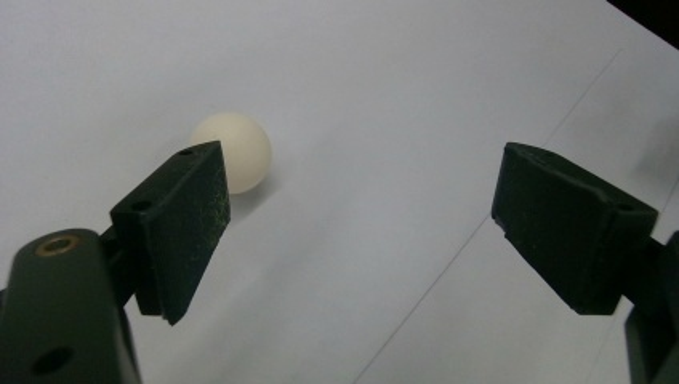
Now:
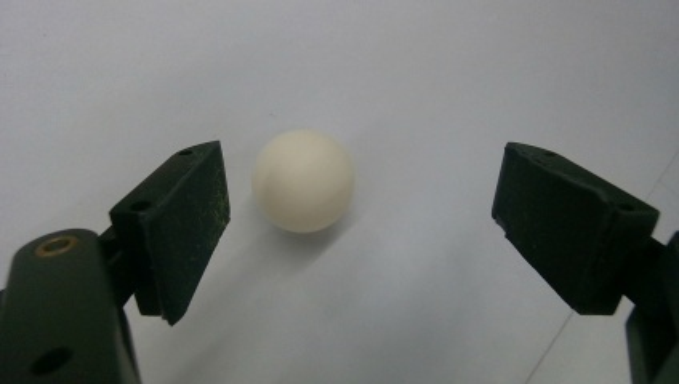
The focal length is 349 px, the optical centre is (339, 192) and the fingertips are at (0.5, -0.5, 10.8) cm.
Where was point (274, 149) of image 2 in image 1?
[203, 128]
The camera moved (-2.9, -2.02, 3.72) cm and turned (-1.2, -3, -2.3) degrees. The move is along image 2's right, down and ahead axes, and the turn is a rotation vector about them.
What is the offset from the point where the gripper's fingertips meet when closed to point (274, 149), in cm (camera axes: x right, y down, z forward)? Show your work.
Match in image 1: (203, 128)
Lens distortion: small
Without the rotation = (203, 128) rotated by (1.2, 3, 2.3) degrees = (226, 117)
Parallax in x = 226 - 274 = -48 px
Pixels from centre = 226 - 339 = -113 px
Depth = (focal length · move right - pixels from centre · move ahead) / parallax = (349 · (-2.9) - (-113) · 3.72) / (-48) = (-1012.1 - (-420.36)) / (-48) = -591.74 / (-48) = 12.3 cm
Right of the camera = (x - centre x) · depth / focal length = (274 - 339) · 12.3 / 349 = -2.3 cm
Down from the camera = (y - centre y) · depth / focal length = (149 - 192) · 12.3 / 349 = -1.5 cm
Offset = (right, down, depth) - fingertips = (-2.3, -1.5, 12.3) - (0.5, -0.5, 10.8) = (-2.8, -1.0, 1.5) cm
Between the fingers? no
